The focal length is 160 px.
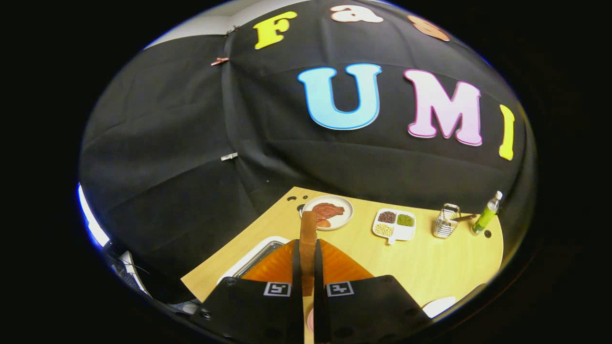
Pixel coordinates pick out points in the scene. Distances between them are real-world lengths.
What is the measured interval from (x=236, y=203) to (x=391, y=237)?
2.618 feet

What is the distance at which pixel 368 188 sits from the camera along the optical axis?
2.132ft

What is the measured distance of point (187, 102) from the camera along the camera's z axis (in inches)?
20.49

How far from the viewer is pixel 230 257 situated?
0.400 metres

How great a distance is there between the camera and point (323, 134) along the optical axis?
63.5cm

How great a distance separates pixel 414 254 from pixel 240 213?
89.4cm

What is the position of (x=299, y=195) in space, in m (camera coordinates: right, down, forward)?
(-0.029, 0.128, 0.750)

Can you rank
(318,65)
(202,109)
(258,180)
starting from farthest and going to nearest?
(258,180)
(202,109)
(318,65)

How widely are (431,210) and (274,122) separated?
842 mm

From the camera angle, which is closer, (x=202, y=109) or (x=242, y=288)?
(x=242, y=288)

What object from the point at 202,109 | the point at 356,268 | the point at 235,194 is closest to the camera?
the point at 356,268

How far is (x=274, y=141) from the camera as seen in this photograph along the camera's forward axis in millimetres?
769

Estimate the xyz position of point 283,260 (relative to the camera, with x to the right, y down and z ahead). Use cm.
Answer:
(-1.8, 7.8, 10.4)

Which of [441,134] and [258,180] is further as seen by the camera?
[258,180]

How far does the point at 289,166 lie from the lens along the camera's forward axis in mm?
814

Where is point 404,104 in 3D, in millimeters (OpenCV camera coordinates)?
(344, -281, 427)

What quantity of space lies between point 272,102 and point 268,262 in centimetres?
73.1

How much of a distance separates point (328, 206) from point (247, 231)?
333mm

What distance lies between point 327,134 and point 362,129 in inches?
5.67

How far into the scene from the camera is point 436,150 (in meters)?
0.438

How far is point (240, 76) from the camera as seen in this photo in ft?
2.103

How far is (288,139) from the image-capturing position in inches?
28.43

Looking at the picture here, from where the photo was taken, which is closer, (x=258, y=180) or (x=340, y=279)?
(x=340, y=279)
